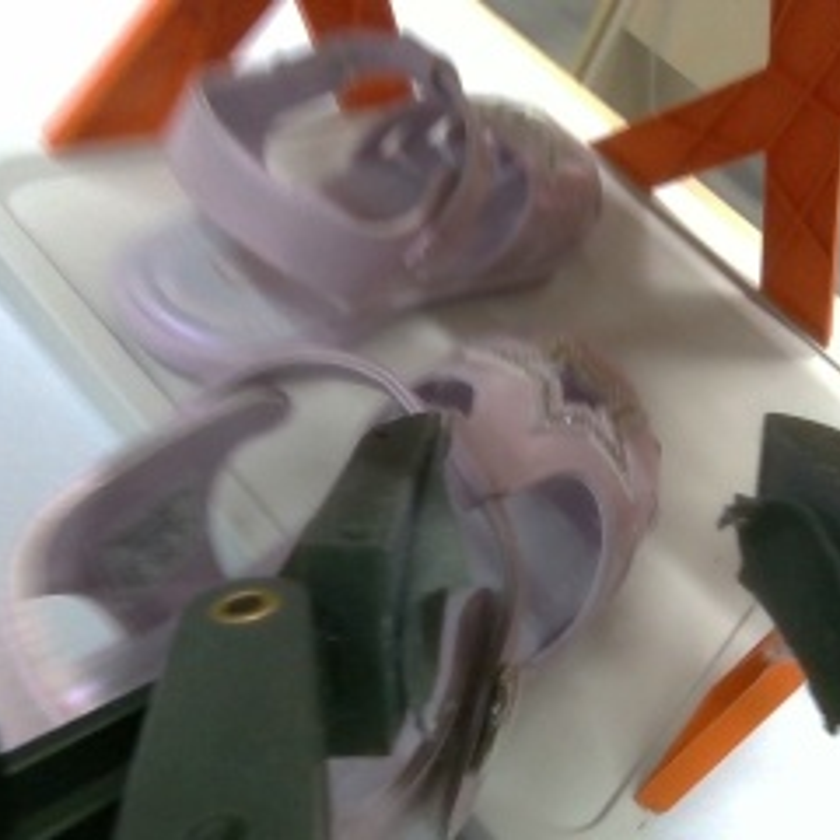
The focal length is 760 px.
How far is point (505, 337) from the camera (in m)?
0.253
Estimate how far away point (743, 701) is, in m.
0.159
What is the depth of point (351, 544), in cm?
7.2
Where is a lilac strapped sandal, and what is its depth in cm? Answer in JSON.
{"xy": [400, 236], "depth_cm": 17.6}
